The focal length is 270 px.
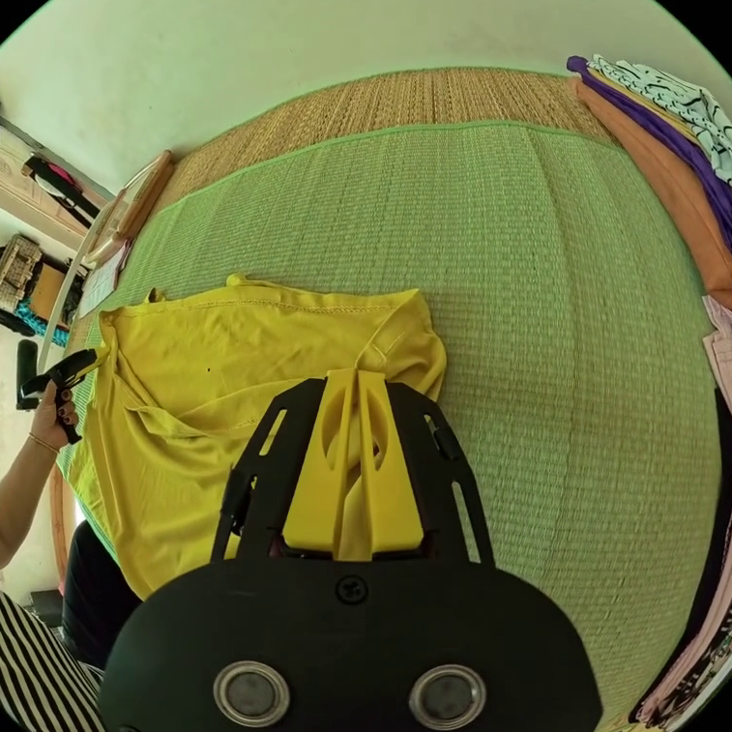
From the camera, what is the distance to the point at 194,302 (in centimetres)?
40.6

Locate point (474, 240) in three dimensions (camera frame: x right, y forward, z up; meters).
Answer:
(0.127, 0.286, 0.148)

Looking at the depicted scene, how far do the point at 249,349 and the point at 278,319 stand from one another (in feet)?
0.175

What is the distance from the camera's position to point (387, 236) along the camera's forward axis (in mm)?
329

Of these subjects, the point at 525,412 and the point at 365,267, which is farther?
the point at 365,267

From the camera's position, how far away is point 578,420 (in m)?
0.204

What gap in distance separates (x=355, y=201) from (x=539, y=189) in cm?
25.9

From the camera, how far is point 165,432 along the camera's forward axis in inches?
12.55

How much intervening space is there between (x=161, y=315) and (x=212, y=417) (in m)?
0.287

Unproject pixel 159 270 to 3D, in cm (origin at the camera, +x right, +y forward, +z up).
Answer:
(-49.9, 52.2, 24.0)

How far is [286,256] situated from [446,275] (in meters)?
0.232

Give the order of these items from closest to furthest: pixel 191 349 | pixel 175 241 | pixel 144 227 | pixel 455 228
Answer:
pixel 455 228 < pixel 191 349 < pixel 175 241 < pixel 144 227

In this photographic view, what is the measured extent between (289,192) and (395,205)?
213 millimetres

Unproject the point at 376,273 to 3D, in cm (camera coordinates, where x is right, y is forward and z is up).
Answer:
(1.3, 31.8, 11.2)

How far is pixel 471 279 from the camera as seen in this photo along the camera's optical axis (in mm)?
276

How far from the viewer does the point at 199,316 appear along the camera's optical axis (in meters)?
0.390

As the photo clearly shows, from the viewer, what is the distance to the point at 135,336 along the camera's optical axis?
0.452 meters

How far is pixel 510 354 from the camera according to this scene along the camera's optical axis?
24.1cm

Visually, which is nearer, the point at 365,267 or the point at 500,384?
the point at 500,384

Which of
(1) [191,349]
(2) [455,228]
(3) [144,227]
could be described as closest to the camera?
(2) [455,228]

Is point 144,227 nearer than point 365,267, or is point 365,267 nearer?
point 365,267

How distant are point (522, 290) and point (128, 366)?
67.5 centimetres

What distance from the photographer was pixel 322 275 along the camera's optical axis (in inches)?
13.60
